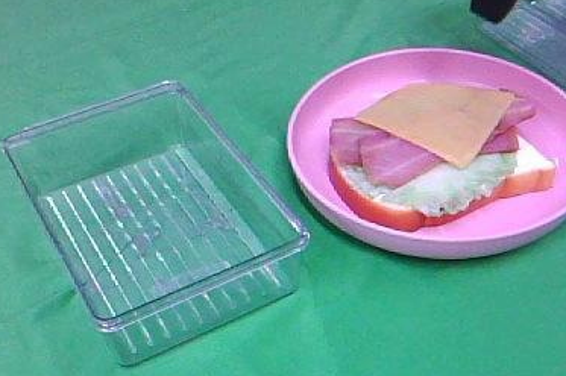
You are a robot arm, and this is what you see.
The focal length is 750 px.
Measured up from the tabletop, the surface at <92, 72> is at 0.00 meters.
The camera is 0.36 meters above the tabletop.
